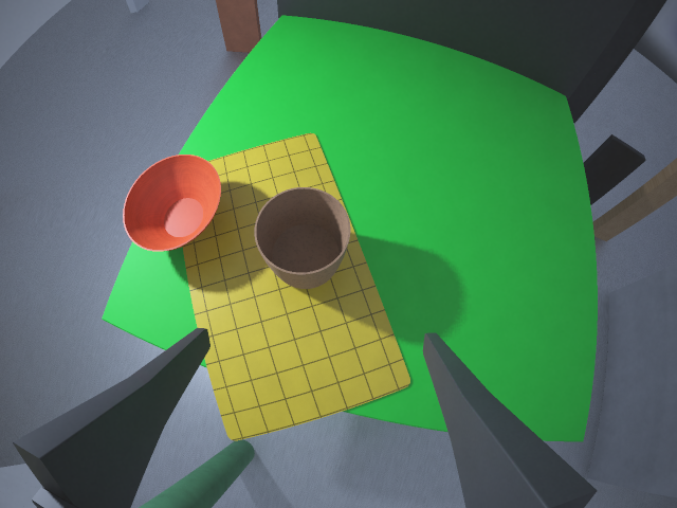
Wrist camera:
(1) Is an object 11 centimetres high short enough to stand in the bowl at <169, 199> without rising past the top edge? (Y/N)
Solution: N.
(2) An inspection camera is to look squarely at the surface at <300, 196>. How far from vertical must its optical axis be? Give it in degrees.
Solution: 88
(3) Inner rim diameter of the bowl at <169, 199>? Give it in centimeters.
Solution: 15
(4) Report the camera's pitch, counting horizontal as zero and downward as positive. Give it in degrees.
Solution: 69
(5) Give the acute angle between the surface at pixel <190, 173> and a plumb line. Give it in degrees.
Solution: 38
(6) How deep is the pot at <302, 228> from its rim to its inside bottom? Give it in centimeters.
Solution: 8
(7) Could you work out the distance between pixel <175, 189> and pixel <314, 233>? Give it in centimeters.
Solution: 23
